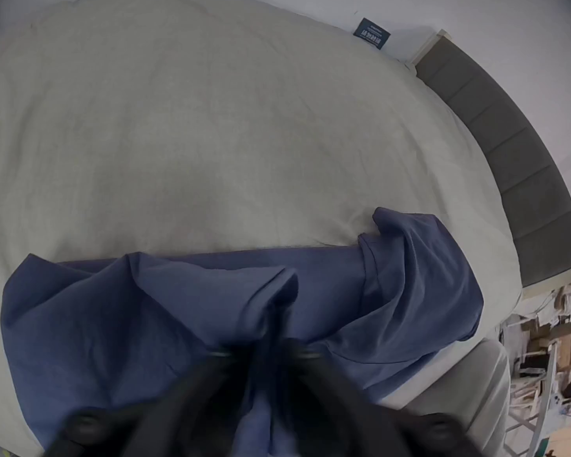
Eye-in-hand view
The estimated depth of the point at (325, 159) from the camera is 0.242 meters.
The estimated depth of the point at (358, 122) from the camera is 0.311 meters.
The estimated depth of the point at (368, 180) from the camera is 0.262 meters.
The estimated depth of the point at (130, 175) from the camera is 0.144 meters.
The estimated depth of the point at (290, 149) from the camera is 0.224 meters.
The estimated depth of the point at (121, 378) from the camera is 0.089 meters.
